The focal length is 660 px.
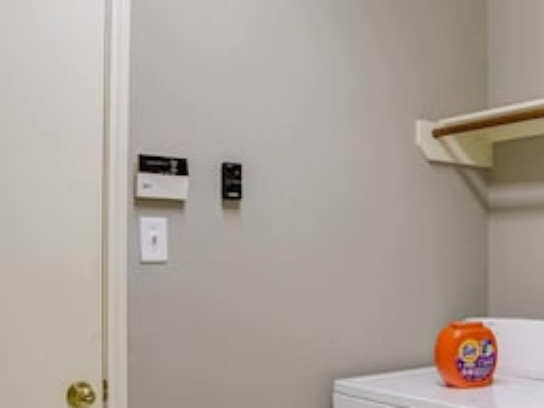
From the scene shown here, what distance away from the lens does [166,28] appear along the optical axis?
1.97 metres

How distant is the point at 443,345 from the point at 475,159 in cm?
91

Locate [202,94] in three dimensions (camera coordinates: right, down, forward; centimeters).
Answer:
(-20, -32, 201)

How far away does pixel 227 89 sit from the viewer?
6.74 feet

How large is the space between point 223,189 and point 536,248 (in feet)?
4.21

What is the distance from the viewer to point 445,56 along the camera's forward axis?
2.59 meters

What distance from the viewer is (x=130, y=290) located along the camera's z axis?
1.83 meters

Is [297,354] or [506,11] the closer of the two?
[297,354]

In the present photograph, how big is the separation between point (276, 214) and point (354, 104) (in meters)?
0.51

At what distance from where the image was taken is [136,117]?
1891mm

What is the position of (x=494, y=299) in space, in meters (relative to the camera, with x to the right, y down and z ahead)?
(0.92, 0.40, 2.62)

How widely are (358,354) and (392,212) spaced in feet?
1.74

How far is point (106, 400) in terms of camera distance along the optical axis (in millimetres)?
1760

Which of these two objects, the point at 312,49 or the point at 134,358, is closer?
the point at 134,358

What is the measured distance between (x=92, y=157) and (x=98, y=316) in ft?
1.38

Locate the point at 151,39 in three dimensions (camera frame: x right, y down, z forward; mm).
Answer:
(-329, -453, 1940)

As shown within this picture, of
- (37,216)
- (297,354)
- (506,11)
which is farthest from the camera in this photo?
(506,11)

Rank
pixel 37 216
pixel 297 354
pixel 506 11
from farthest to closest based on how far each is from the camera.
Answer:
pixel 506 11
pixel 297 354
pixel 37 216

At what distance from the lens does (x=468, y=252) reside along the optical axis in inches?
102

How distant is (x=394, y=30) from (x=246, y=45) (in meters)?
0.65

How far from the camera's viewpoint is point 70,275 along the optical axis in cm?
176

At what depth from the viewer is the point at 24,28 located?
1.75m
